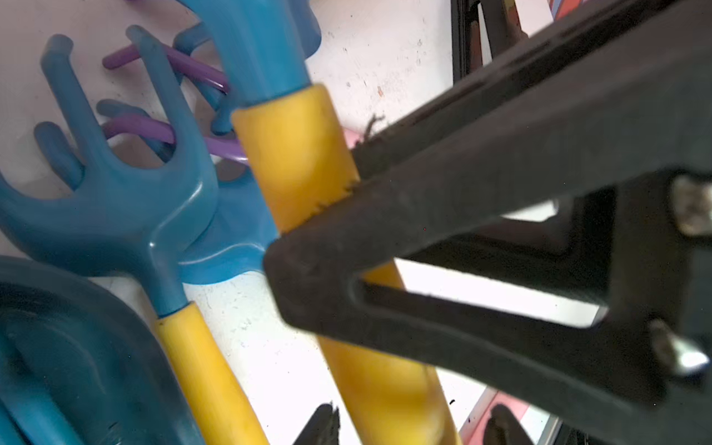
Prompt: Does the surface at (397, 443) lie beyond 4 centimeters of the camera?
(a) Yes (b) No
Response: a

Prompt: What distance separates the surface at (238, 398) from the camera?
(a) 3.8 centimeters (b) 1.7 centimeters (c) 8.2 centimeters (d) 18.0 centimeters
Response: d

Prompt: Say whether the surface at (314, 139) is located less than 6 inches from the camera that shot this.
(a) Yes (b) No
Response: a

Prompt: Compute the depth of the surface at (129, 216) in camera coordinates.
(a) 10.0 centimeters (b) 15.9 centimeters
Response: b

